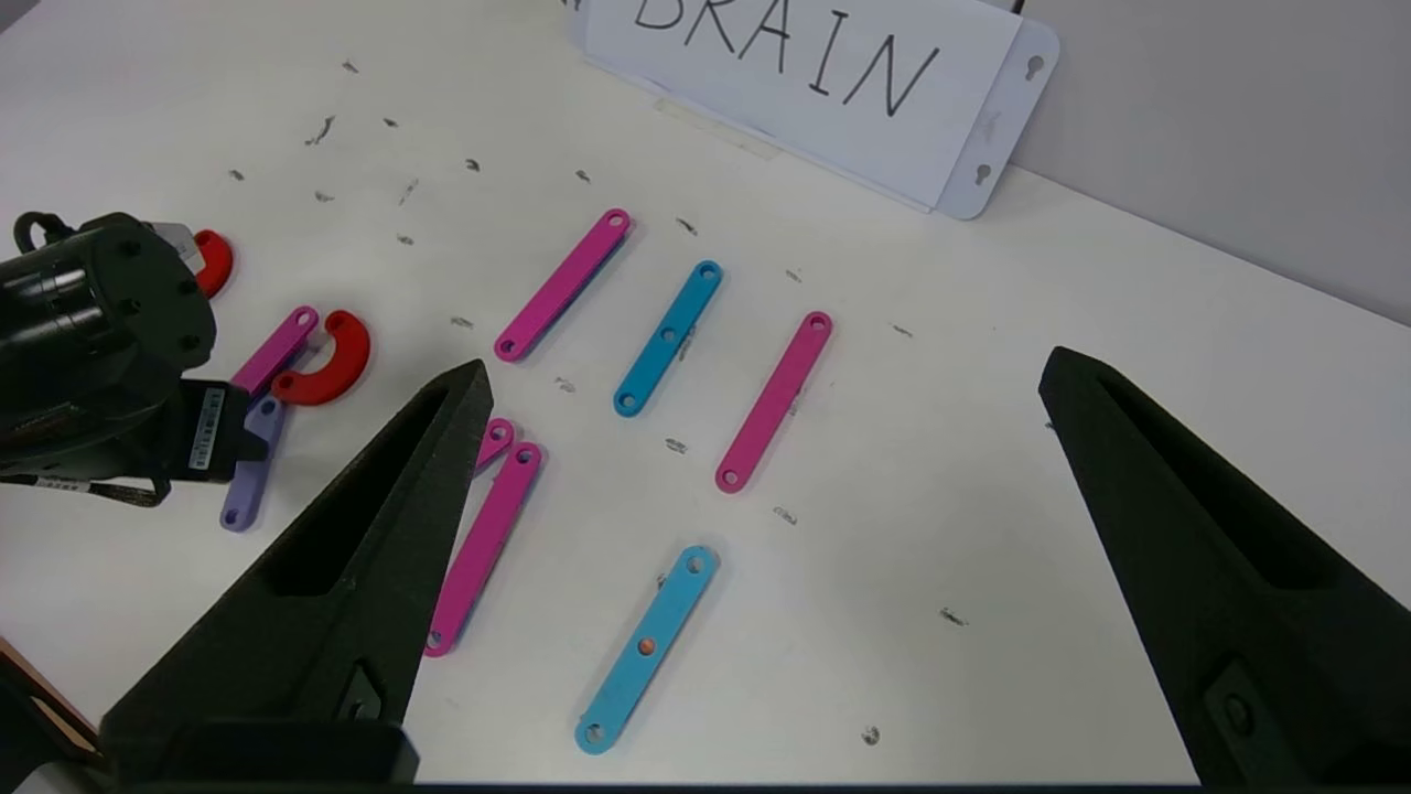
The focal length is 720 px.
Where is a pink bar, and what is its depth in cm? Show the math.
Pixel: (796, 365)
Edge pixels: (723, 491), (825, 313)
Size in pixels = sqrt((825 - 723)^2 + (491 - 313)^2) = 205 px
True size ≈ 13.1 cm
Depth = focal length * true size / size in pixels = 720 * 13.1 / 205 = 46.0 cm
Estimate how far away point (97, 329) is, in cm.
27.0
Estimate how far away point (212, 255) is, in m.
0.506
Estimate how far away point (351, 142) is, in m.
0.545
